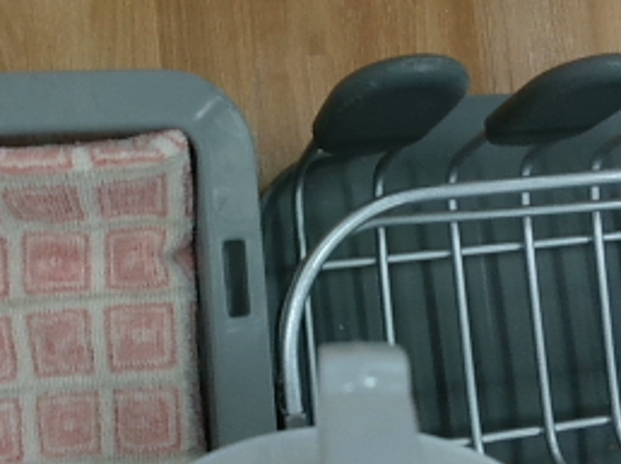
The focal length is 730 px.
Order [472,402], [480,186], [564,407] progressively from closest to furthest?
[480,186], [472,402], [564,407]

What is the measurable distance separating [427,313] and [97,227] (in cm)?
15.1

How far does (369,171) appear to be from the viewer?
0.305 m

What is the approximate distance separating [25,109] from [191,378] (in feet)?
0.273

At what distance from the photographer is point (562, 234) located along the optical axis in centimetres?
32.3

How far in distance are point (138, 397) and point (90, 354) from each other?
1.8 centimetres

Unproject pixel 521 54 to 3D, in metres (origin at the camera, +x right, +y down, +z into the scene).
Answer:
(0.100, -0.085, 0.354)

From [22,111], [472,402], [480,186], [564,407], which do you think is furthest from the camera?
[564,407]

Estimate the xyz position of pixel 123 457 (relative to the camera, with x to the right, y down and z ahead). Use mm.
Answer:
(-51, 62, 200)

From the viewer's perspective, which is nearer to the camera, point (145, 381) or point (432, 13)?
point (145, 381)

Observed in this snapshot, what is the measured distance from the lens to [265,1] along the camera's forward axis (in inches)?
12.89

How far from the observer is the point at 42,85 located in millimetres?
189

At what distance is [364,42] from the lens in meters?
0.336

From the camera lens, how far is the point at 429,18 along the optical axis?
0.344 m

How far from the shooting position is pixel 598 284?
30.0 centimetres

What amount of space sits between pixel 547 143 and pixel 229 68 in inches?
5.50

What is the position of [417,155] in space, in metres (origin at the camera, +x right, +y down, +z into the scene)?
(0.046, -0.033, 0.313)

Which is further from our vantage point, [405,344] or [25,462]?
[405,344]

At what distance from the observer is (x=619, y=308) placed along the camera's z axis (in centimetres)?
32.5

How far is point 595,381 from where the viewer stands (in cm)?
31.9

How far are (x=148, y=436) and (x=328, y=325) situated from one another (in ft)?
0.361

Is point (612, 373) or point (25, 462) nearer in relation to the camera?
point (25, 462)

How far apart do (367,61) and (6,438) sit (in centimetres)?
21.9
